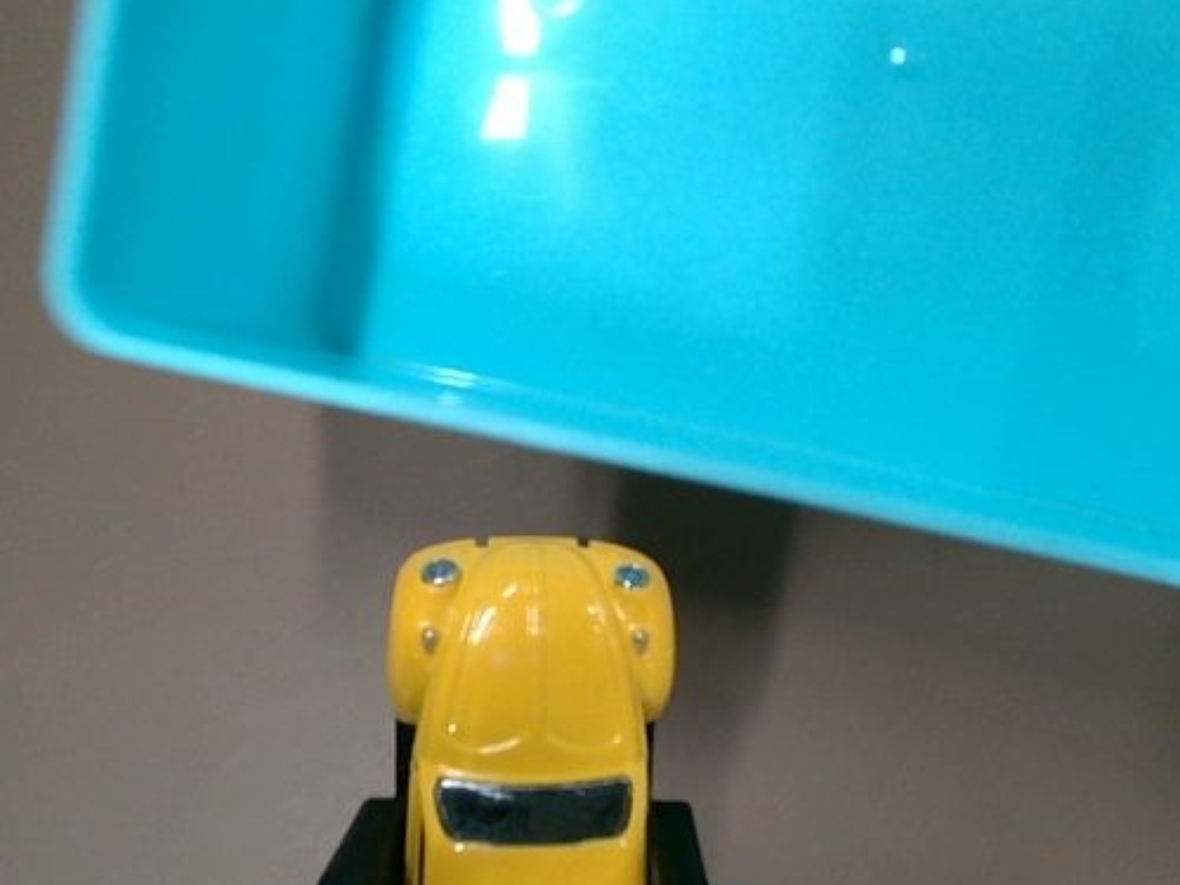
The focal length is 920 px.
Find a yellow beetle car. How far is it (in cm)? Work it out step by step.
Location: (529, 640)
Opposite edges: (409, 810), (647, 810)
Apparent size = 647 - 409 = 238 px
True size: about 3.6 cm
Distance from the camera = focal length * true size / apparent size = 920 * 3.6 / 238 = 13.9 cm
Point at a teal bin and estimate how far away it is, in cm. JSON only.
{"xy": [928, 239], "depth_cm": 25.3}
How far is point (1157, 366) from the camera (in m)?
0.253
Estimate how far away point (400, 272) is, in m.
0.263
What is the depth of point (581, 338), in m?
0.262
